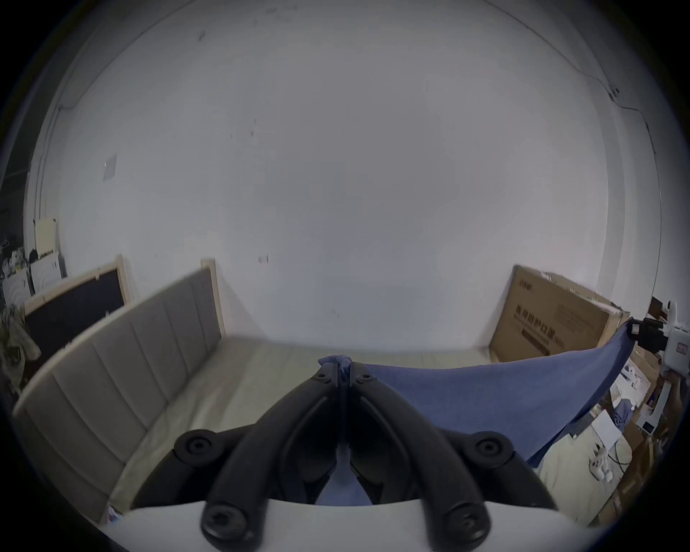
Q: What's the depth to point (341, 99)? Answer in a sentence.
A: I'd say 63.9 cm.
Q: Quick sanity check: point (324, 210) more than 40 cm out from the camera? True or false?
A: true
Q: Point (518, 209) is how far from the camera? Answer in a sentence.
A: That's 75.9 cm.
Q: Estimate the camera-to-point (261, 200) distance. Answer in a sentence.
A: It's about 77.6 cm away.
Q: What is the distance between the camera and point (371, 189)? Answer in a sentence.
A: Its depth is about 76.5 cm.
